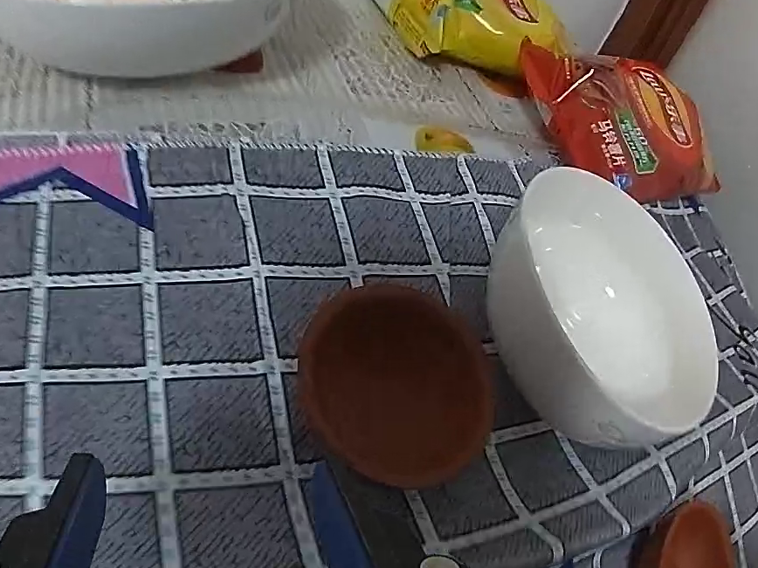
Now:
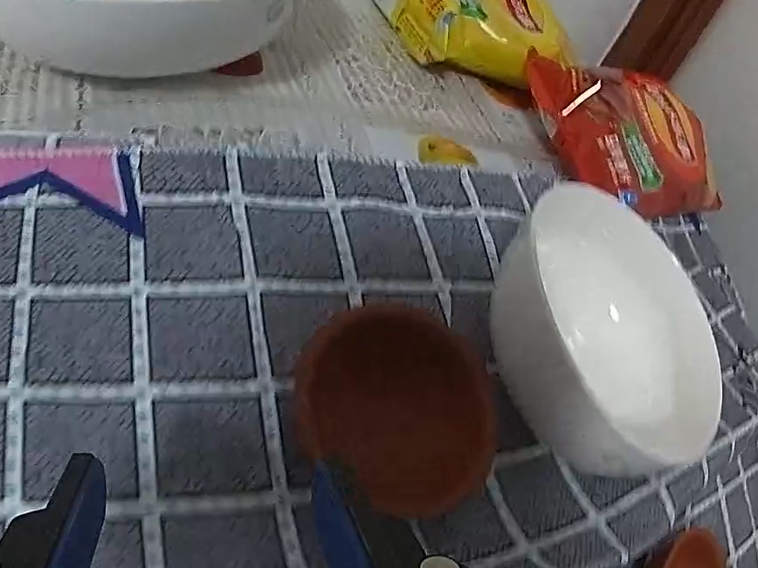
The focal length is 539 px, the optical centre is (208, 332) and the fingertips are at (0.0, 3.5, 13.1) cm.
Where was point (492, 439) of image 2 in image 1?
[491, 417]
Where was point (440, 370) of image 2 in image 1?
[439, 350]
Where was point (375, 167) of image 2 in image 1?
[374, 157]
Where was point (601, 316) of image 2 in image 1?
[597, 296]
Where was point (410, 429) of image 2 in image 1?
[411, 406]
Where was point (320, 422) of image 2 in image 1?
[323, 399]
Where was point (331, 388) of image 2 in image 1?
[333, 368]
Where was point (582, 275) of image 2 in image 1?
[577, 258]
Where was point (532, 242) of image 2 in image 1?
[524, 226]
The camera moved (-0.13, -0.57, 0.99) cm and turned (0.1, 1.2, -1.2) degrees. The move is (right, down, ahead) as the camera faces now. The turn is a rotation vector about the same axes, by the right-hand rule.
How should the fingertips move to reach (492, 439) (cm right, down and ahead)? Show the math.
Same point in image 1: (491, 417)
Lens distortion: too large to triangulate
Depth by eye: about 15.5 cm
Right of the camera: about 9.2 cm
Down from the camera: about 3.5 cm
From the fingertips = (right, down, depth) - fingertips = (9.2, 3.5, 15.5) - (0.0, 3.5, 13.1) = (9.2, 0.0, 2.4) cm
Between the fingers? no
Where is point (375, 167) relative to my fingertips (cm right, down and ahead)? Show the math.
Same point in image 1: (374, 157)
Lens distortion: significant, but it mostly cancels in the depth
With the camera's turn undone = (374, 157) rotated by (-0.1, -1.2, 1.2) degrees = (365, 163)
Disparity in x = 365 - 375 = -10 px
Pixels from centre = 365 - 208 = 157 px
Depth = (focal length * move right - pixels from centre * move ahead) / disparity = (539 * (-0.13) - 157 * 0.99) / (-10) = (-70.07 - 155.43) / (-10) = -225.5 / (-10) = 22.6 cm
Right of the camera: about 7.5 cm
Down from the camera: about -7.4 cm
From the fingertips = (right, down, depth) - fingertips = (7.5, -7.4, 22.6) - (0.0, 3.5, 13.1) = (7.5, -10.9, 9.5) cm
Between the fingers? no
